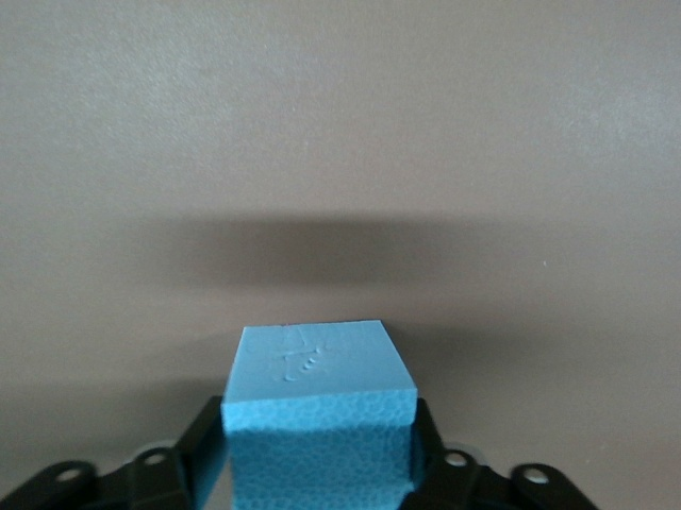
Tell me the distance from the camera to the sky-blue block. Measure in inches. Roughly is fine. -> 5 inches or so.
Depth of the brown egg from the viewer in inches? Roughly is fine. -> No brown egg in view, so I can't say.
